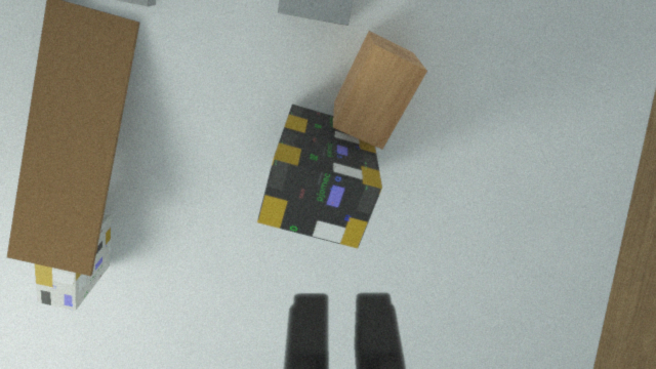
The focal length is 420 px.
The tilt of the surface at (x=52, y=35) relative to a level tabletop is 19°.
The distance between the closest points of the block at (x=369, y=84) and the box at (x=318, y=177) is 0.7cm.
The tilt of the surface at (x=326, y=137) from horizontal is 90°.
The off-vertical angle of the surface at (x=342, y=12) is 90°.
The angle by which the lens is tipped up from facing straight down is 28°.
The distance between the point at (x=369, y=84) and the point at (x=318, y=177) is 8.8cm.
